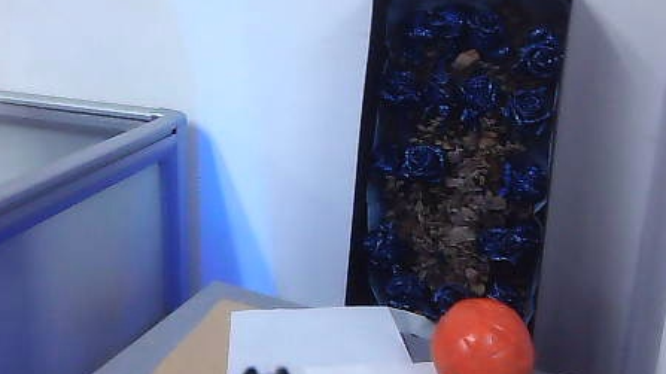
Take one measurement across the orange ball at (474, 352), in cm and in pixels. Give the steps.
Physical size ≈ 7.3 cm
Opposite edges: (435, 362), (531, 338)
Apparent size = √((531 - 435)² + (362 - 338)²) = 99 px
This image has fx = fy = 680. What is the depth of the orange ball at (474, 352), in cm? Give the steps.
Distance = focal length · physical size / apparent size = 680 · 7.3 / 99 = 50.1 cm
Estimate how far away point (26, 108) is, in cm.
102.6
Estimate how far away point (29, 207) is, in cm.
66.8
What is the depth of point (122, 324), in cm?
86.9
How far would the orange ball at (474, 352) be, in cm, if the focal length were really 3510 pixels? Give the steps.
Distance = focal length · physical size / apparent size = 3510 · 7.3 / 99 = 258.8 cm
